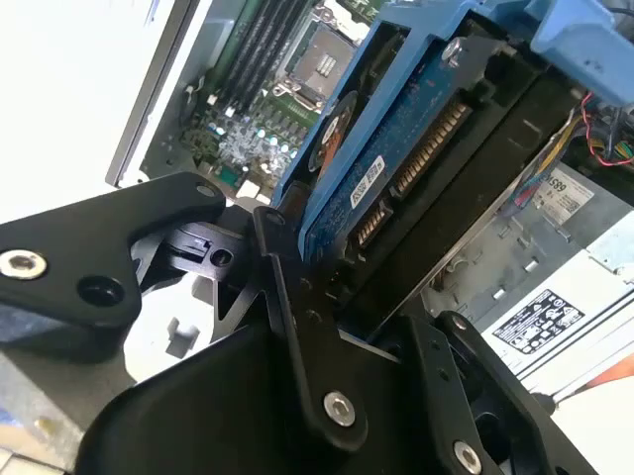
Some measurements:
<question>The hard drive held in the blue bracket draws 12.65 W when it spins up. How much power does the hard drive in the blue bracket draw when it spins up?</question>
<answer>It draws 12.65 W when it spins up.</answer>
<question>What's the distance from my viewpoint to the spot at pixel [396, 162]? Answer in a sentence.</question>
<answer>Relative to the camera, the spot at pixel [396, 162] sits at a depth of 9.3 centimeters.</answer>
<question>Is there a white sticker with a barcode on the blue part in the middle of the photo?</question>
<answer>Yes, there is a white barcode sticker on it.</answer>
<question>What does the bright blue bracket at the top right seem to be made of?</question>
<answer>Plastic</answer>
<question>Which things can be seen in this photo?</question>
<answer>Black gripper fingers, hard drive, blue bracket, green circuit board, wires, labels, metal case</answer>
